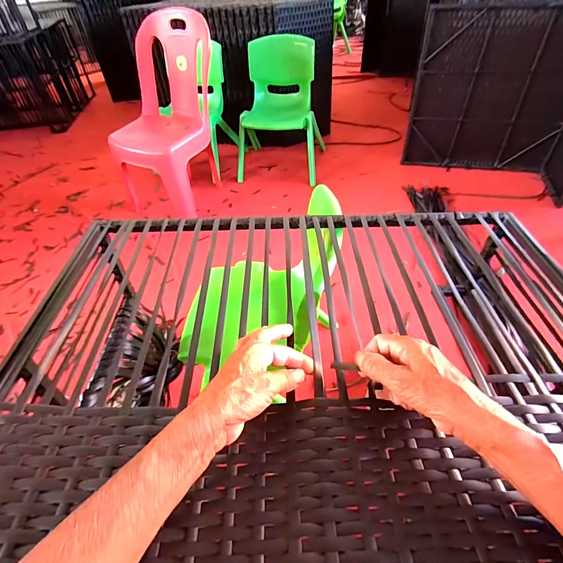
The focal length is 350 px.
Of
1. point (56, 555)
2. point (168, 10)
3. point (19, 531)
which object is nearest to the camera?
point (56, 555)

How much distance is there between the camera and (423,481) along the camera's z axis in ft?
0.945

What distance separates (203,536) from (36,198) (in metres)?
1.879

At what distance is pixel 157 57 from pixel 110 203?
0.635 m

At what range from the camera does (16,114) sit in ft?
7.309

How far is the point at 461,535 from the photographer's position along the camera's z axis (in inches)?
10.27

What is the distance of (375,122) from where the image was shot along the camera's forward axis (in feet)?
6.599

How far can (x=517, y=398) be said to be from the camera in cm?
34.2

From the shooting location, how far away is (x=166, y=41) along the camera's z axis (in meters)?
1.344

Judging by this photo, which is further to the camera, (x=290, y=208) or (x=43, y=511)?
(x=290, y=208)

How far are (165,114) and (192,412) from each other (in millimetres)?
1567

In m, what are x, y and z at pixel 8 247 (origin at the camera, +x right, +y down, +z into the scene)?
(-1.123, -0.139, 1.457)

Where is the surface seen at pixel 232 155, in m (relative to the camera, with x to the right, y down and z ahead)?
(-0.256, -0.655, 1.832)

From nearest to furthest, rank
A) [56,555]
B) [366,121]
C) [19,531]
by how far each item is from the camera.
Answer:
[56,555] → [19,531] → [366,121]

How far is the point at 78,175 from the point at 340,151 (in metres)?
1.337

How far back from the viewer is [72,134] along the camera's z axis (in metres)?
2.187

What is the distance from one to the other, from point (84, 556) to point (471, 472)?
0.288m

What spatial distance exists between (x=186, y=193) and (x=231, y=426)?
1204mm

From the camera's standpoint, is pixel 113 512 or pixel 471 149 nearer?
pixel 113 512

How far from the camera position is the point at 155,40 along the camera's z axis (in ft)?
4.403

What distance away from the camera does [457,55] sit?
1365 mm

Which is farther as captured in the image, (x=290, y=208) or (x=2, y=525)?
(x=290, y=208)

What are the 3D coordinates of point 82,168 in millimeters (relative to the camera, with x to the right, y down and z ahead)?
(-1046, -597, 1860)
